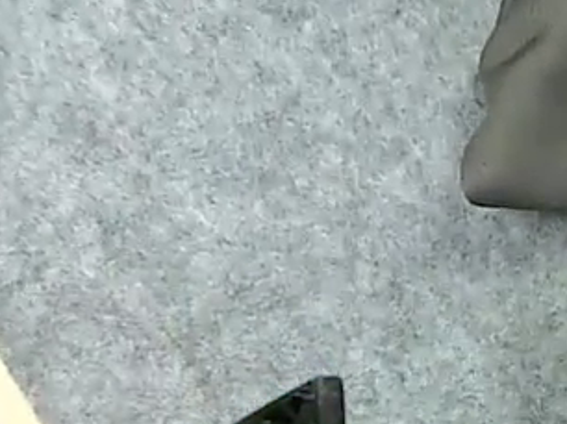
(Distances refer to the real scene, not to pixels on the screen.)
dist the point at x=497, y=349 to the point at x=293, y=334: 4.6 cm
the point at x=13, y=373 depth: 21.1 cm
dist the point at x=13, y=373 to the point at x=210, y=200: 6.7 cm
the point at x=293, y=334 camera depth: 19.2 cm
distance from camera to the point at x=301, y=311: 19.1 cm
